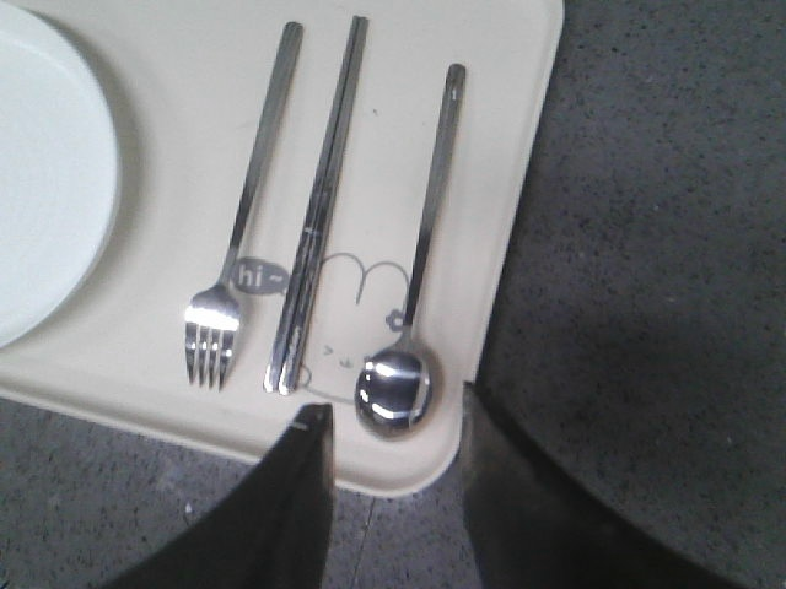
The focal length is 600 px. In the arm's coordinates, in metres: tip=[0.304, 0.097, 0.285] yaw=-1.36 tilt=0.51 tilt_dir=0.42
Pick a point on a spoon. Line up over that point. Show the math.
Spoon: at (394, 392)
Going straight down, the gripper lands at: (444, 396)
Gap right in the image ≈ -0.022 m
Gap up in the image ≈ 0.003 m
Image right, in the arm's axes = (cos(yaw), sin(yaw)) = (cos(-1.36), sin(-1.36)) = (0.209, -0.978)
Image up, in the arm's axes = (-sin(yaw), cos(yaw)) = (0.978, 0.209)
Move = gap right · image right + gap up · image up = -0.022 · (0.209, -0.978) + 0.003 · (0.978, 0.209) = (-0.002, 0.022) m
New position = tip + move = (0.304, 0.097) + (-0.002, 0.022) = (0.302, 0.119) m
Length of the move = √((-0.002)² + 0.022²) = 0.022 m
Already lined up (within 0.02 m)? 0.022 ≥ 0.02, so no
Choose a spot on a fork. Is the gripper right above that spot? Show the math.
Fork: at (214, 309)
Going straight down, the gripper lands at: (444, 396)
Gap right in the image ≈ -0.108 m
Gap up in the image ≈ 0.044 m
Image right, in the arm's axes = (cos(yaw), sin(yaw)) = (cos(-1.36), sin(-1.36)) = (0.209, -0.978)
Image up, in the arm's axes = (-sin(yaw), cos(yaw)) = (0.978, 0.209)
Move = gap right · image right + gap up · image up = -0.108 · (0.209, -0.978) + 0.044 · (0.978, 0.209) = (0.020, 0.115) m
New position = tip + move = (0.304, 0.097) + (0.020, 0.115) = (0.324, 0.212) m
Length of the move = √(0.020² + 0.115²) = 0.117 m
Lined up (within 0.02 m)? 0.117 ≥ 0.02, so no
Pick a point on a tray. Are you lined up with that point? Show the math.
Tray: at (181, 68)
Going straight down, the gripper lands at: (444, 396)
Gap right in the image ≈ -0.127 m
Gap up in the image ≈ 0.167 m
Image right, in the arm's axes = (cos(yaw), sin(yaw)) = (cos(-1.36), sin(-1.36)) = (0.209, -0.978)
Image up, in the arm's axes = (-sin(yaw), cos(yaw)) = (0.978, 0.209)
Move = gap right · image right + gap up · image up = -0.127 · (0.209, -0.978) + 0.167 · (0.978, 0.209) = (0.137, 0.159) m
New position = tip + move = (0.304, 0.097) + (0.137, 0.159) = (0.441, 0.256) m
Length of the move = √(0.137² + 0.159²) = 0.210 m
Lined up (within 0.02 m)? 0.210 ≥ 0.02, so no
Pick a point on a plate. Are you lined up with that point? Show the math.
Plate: at (58, 146)
Going straight down, the gripper lands at: (444, 396)
Gap right in the image ≈ -0.189 m
Gap up in the image ≈ 0.127 m
Image right, in the arm's axes = (cos(yaw), sin(yaw)) = (cos(-1.36), sin(-1.36)) = (0.209, -0.978)
Image up, in the arm's axes = (-sin(yaw), cos(yaw)) = (0.978, 0.209)
Move = gap right · image right + gap up · image up = -0.189 · (0.209, -0.978) + 0.127 · (0.978, 0.209) = (0.085, 0.211) m
New position = tip + move = (0.304, 0.097) + (0.085, 0.211) = (0.389, 0.308) m
Length of the move = √(0.085² + 0.211²) = 0.227 m
Lined up (within 0.02 m)? 0.227 ≥ 0.02, so no
